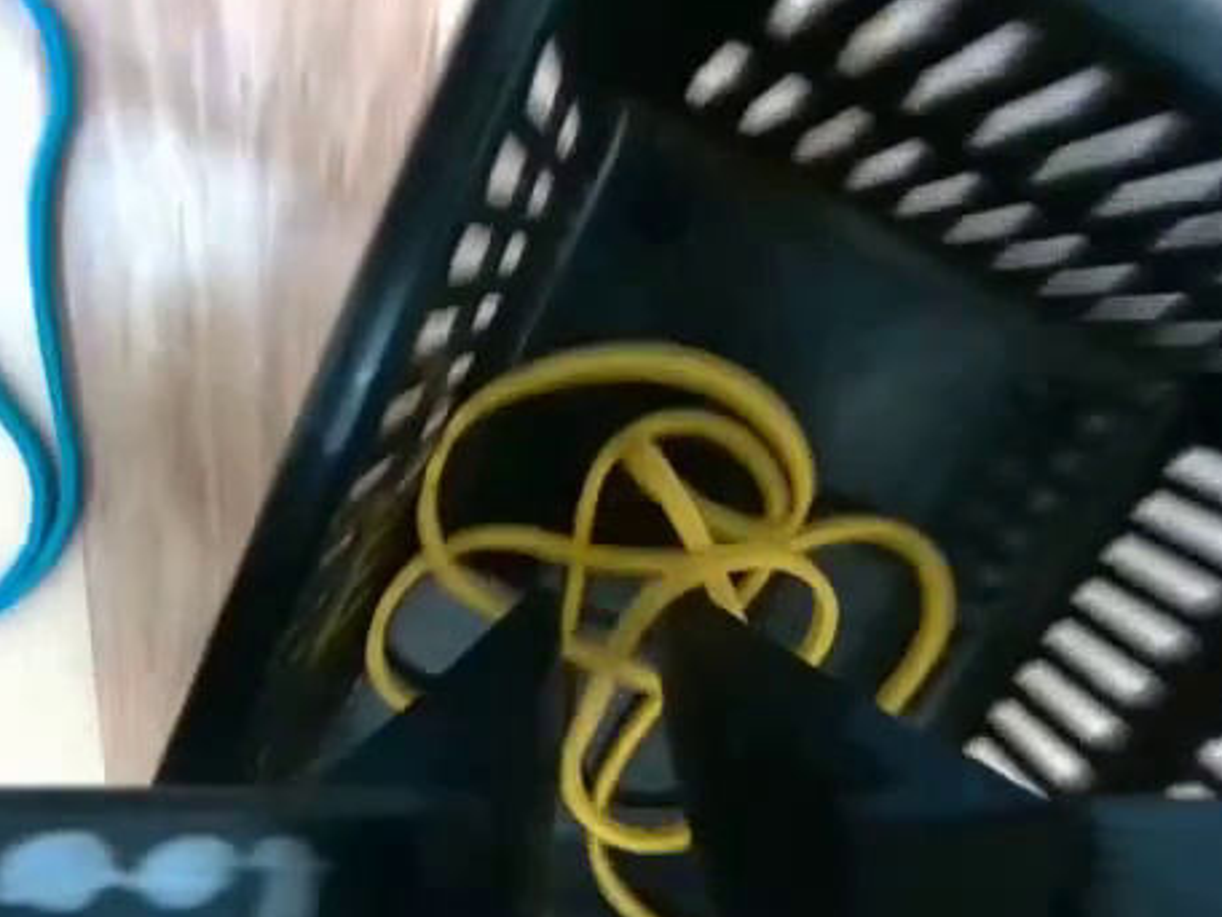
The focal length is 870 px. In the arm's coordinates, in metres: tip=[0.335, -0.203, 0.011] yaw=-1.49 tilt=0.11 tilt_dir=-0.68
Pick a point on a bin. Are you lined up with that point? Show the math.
Bin: at (1070, 336)
Going straight down, the gripper lands at: (608, 601)
Offset right in the picture ~ 0.057 m
Offset up in the picture ~ 0.036 m
Picture right, in the arm's axes = (cos(yaw), sin(yaw)) = (cos(-1.49), sin(-1.49)) = (0.081, -0.997)
Picture up, in the arm's axes = (-sin(yaw), cos(yaw)) = (0.997, 0.081)
Move = offset right * picture right + offset up * picture up = 0.057 * (0.081, -0.997) + 0.036 * (0.997, 0.081) = (0.041, -0.054) m
Target = tip + move = (0.335, -0.203) + (0.041, -0.054) = (0.376, -0.257) m
Length of the move = sqrt(0.041**2 + (-0.054)**2) = 0.068 m
Lined up (within 0.02 m)? 0.068 >= 0.02, so no
